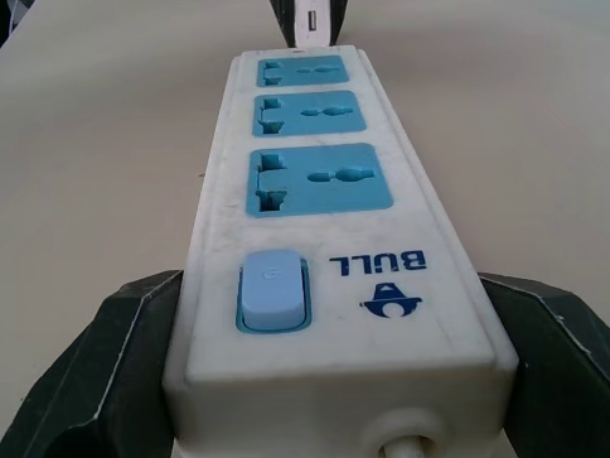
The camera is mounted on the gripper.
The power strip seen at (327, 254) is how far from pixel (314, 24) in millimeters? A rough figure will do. about 233 millimeters
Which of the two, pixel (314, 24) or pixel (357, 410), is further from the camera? pixel (314, 24)
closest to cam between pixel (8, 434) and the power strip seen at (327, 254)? pixel (8, 434)
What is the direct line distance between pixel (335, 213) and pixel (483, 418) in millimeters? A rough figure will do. about 48 millimeters
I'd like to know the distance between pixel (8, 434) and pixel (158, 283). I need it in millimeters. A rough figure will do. about 32 millimeters
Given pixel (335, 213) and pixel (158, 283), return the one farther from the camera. pixel (335, 213)
